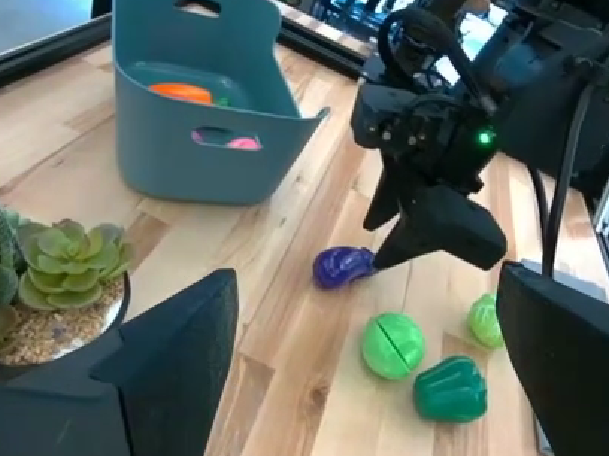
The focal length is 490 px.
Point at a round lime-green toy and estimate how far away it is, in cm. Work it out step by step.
Location: (393, 340)
Opposite edges: (393, 313), (393, 379)
Apparent span = 379 − 313 = 66 px
Physical span ≈ 4.9 cm
Distance from the camera = focal length × physical span / apparent span = 490 × 4.9 / 66 = 36.4 cm
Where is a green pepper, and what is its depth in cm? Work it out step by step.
Location: (450, 385)
Opposite edges: (414, 389), (485, 389)
Apparent span = 485 − 414 = 71 px
Physical span ≈ 5.3 cm
Distance from the camera = focal length × physical span / apparent span = 490 × 5.3 / 71 = 36.6 cm
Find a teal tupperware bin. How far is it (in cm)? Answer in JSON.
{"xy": [176, 46], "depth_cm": 59.5}
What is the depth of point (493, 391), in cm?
42.3
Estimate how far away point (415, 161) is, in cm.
35.6
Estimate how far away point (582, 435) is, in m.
0.076
